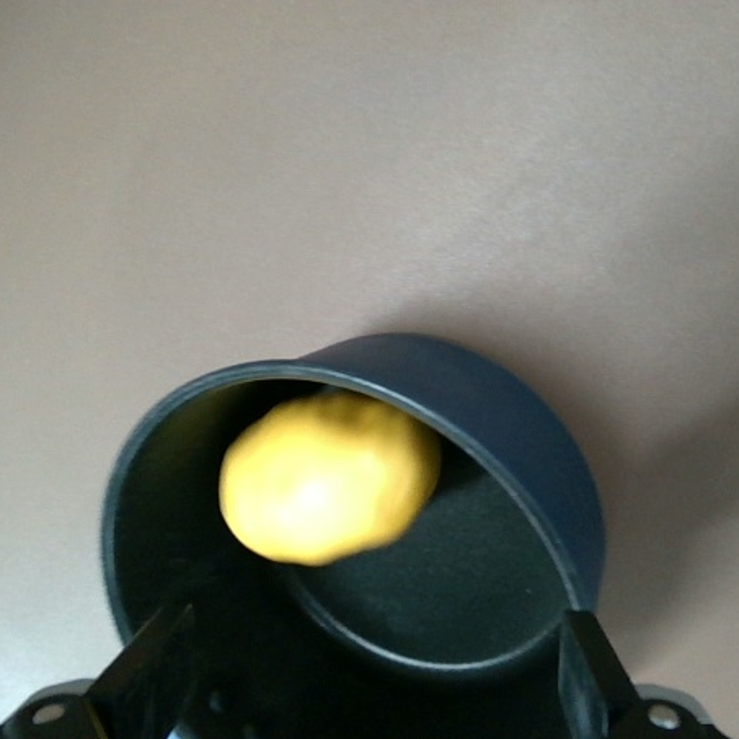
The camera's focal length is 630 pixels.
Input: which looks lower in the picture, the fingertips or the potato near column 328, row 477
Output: the fingertips
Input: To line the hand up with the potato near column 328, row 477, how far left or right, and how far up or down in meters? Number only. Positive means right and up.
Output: -0.021, 0.027
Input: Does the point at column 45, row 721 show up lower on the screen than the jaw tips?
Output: yes
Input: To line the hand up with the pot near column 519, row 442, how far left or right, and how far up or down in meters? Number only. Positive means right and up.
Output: 0.039, 0.042
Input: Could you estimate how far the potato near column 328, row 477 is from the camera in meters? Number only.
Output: 0.209
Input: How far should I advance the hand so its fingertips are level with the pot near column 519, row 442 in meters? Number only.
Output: 0.031
